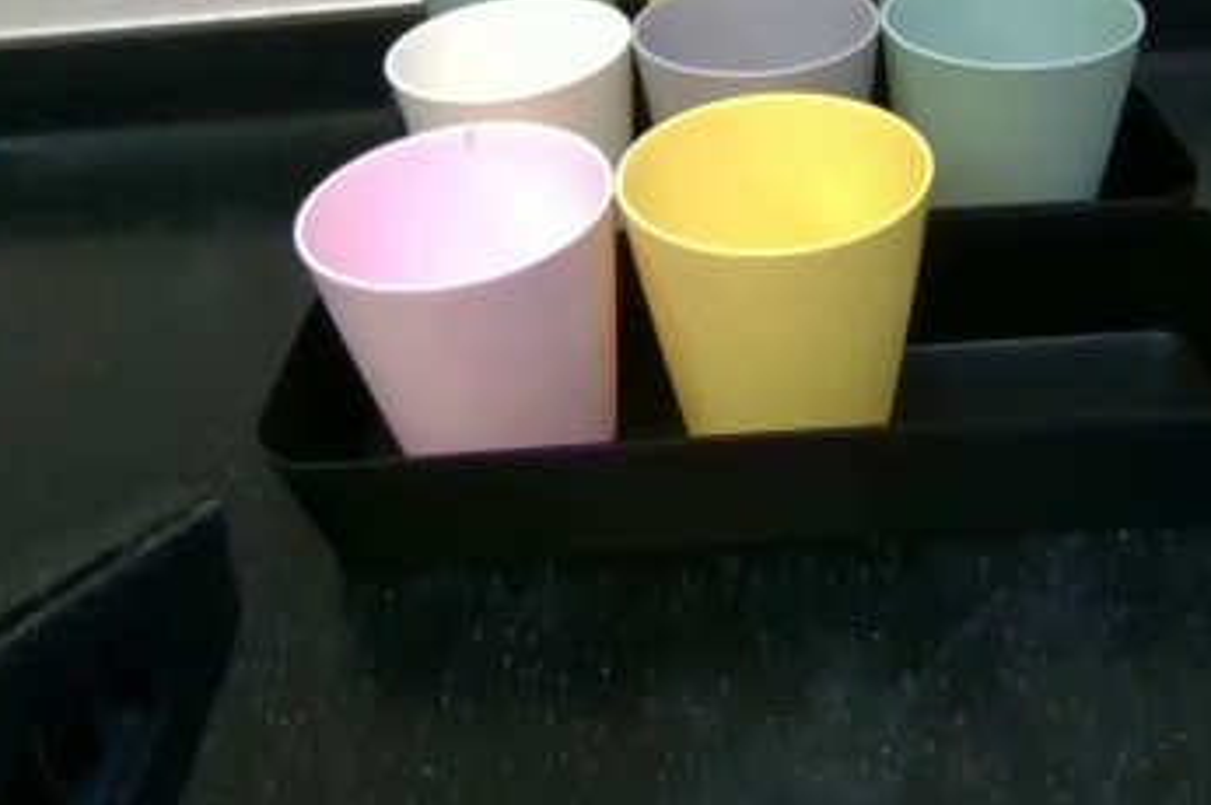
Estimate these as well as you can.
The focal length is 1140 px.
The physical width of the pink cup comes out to 0.07 m.
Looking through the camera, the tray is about 0.27 m away.
